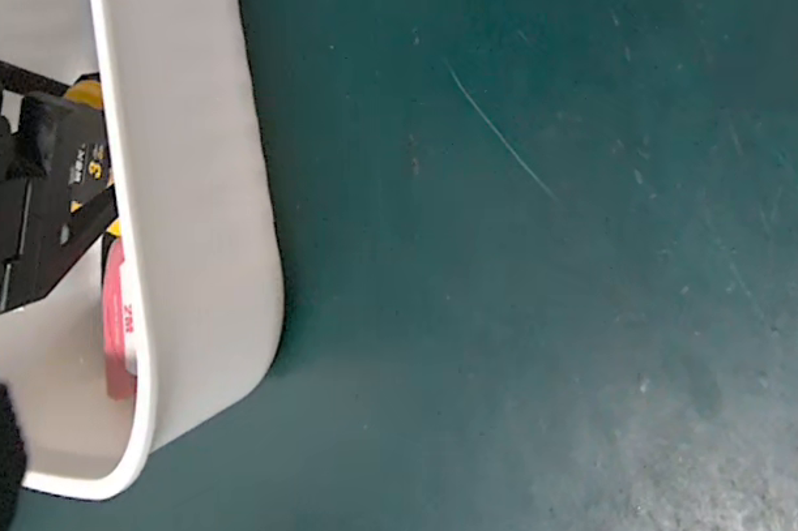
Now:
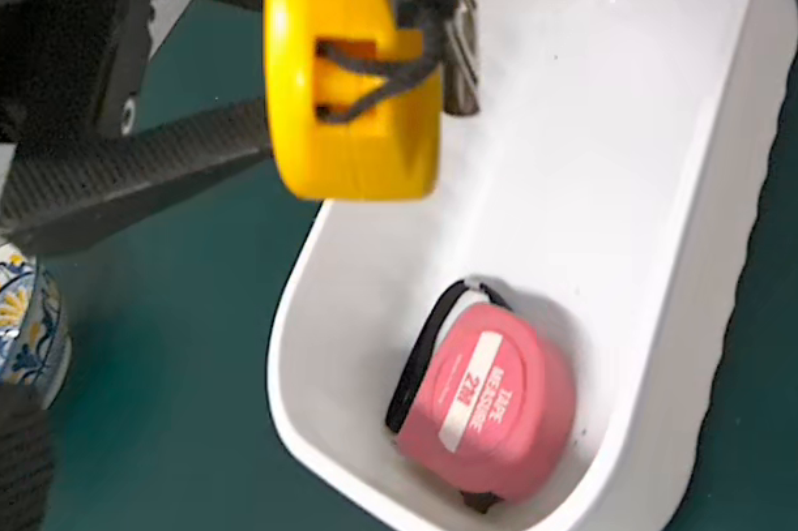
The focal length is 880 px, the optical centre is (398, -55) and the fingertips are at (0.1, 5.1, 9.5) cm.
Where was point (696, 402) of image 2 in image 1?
[261, 217]
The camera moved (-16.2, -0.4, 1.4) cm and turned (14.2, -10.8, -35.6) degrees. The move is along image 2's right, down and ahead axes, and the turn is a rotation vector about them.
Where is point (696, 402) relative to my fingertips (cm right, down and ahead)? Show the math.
In image 1: (261, 217)
Lens distortion: small
With the camera's turn undone = (261, 217) rotated by (-14.2, 10.8, 35.6) degrees = (203, 359)
Parallax in x = 203 - 696 = -493 px
Pixels from centre = 203 - 398 = -195 px
Depth = (focal length * move right - pixels from centre * move ahead) / parallax = (880 * (-16.2) - (-195) * 1.4) / (-493) = (-14256 - (-273)) / (-493) = -13983 / (-493) = 28.4 cm
Right of the camera ≈ 9.6 cm
Down from the camera ≈ 13.8 cm
Offset = (right, down, depth) - fingertips = (9.6, 13.8, 28.4) - (0.1, 5.1, 9.5) = (9.5, 8.7, 18.9) cm
Would closing now pinch that exact spot? no
